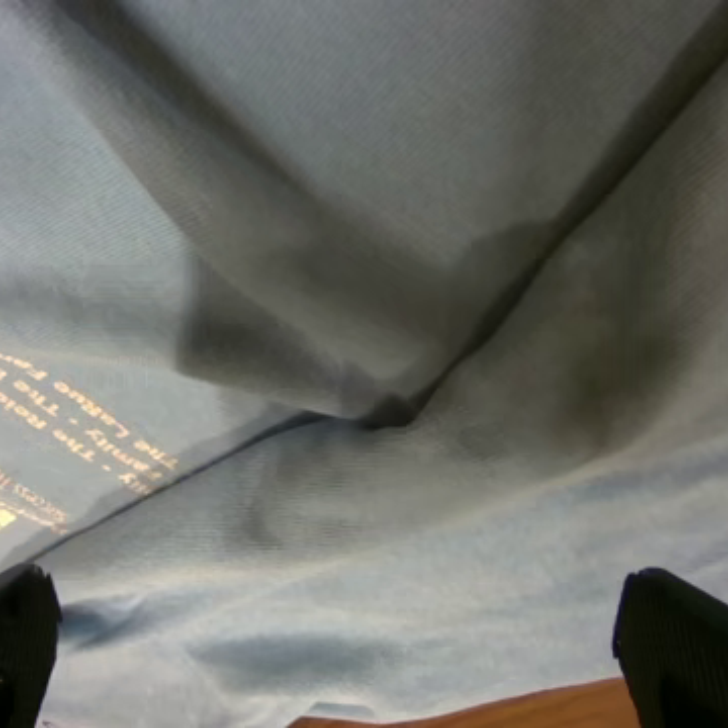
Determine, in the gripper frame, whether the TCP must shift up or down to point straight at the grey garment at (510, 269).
Up.
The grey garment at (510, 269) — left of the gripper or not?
No.
